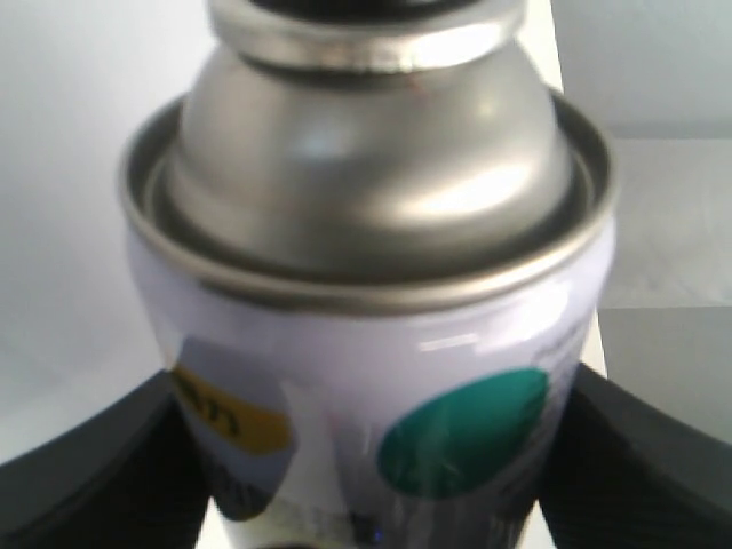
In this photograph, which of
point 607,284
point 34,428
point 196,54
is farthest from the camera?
point 607,284

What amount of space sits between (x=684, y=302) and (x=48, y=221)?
0.565m

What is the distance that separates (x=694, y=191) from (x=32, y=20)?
1.676 ft

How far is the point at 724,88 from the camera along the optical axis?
18.59 inches

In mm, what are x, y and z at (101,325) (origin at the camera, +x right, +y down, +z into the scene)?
(-72, 21, 156)

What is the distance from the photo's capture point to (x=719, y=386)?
0.640 metres

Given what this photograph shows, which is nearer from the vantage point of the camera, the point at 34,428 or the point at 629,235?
the point at 34,428

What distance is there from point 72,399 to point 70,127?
2.82 inches

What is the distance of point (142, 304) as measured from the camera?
0.164m

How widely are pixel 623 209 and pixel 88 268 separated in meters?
0.491

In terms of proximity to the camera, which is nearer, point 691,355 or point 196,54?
point 196,54

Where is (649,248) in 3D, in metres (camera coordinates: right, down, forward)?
(0.263, -0.002, 0.527)

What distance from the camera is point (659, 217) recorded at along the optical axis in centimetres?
51.4

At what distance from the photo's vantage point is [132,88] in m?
0.161

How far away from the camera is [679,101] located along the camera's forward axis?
49.5cm

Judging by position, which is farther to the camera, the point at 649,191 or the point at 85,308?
the point at 649,191

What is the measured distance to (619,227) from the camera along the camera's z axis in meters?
0.533

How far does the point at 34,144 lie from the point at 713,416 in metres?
0.757

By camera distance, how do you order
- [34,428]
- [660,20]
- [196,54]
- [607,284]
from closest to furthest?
[34,428] → [196,54] → [660,20] → [607,284]

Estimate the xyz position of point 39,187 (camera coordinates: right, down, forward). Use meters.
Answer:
(-0.082, -0.016, 0.143)

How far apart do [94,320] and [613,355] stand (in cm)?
66.7

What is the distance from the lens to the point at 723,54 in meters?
0.461

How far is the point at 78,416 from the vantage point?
152mm
